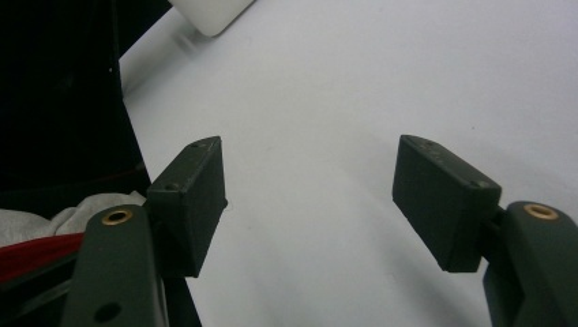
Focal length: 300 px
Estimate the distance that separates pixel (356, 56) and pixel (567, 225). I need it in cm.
19.0cm
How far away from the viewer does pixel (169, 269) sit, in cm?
7.8cm
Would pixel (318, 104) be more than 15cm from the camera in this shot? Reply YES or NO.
YES
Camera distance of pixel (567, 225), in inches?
2.5in
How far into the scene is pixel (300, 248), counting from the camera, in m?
0.169m
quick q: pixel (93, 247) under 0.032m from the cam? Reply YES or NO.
NO
